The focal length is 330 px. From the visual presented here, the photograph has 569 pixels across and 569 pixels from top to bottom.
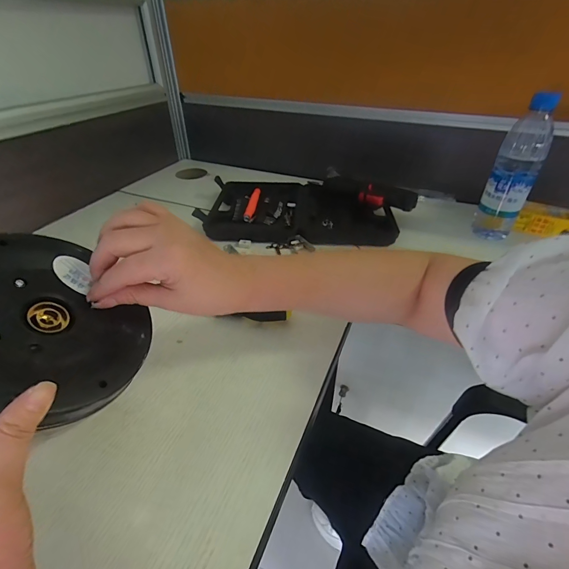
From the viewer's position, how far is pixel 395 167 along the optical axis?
28.33 inches

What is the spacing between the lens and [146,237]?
0.242 metres

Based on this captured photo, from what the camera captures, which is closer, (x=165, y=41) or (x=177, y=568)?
(x=177, y=568)

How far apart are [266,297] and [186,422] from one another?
0.488ft

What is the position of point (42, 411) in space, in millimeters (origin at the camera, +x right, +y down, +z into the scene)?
(-135, 71, 182)

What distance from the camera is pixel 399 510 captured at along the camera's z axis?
443 mm

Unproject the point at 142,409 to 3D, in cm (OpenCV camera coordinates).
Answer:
(-14.2, 12.5, 32.7)

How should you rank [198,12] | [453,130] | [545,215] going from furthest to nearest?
[198,12], [453,130], [545,215]

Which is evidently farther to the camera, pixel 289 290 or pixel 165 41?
pixel 165 41

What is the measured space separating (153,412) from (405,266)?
29.4 centimetres

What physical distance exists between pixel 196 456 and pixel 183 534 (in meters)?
0.058

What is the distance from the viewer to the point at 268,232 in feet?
1.844

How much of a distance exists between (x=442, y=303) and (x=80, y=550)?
0.352m

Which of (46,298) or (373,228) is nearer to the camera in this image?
(46,298)

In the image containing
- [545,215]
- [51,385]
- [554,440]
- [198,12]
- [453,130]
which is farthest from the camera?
[198,12]

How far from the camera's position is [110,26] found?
73.5cm

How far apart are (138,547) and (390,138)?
72.4 centimetres

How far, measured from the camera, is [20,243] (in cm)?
24.2

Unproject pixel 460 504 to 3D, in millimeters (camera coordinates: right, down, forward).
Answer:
(127, 158, 237)

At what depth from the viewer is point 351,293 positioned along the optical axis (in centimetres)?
32.0

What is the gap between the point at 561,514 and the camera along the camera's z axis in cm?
18.9

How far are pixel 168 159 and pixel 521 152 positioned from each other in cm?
79.8

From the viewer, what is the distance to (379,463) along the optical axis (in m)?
0.520
